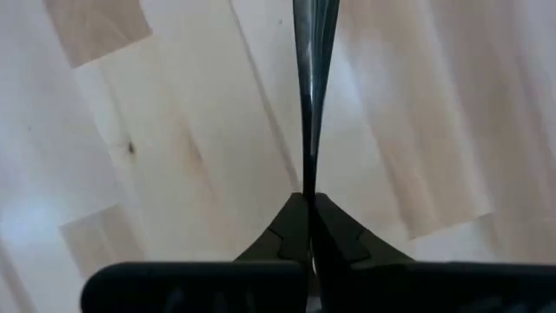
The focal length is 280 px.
| estimated depth of pixel (57, 63) | 14.5 centimeters |
| distance from camera to pixel (291, 134) | 14.3 centimeters |
| depth reading for pixel (476, 202) | 14.2 centimeters |
| depth reading for pixel (46, 269) | 15.5 centimeters |
| pixel (102, 99) depth value | 14.5 centimeters |
| pixel (426, 63) distance from lens | 13.8 centimeters |
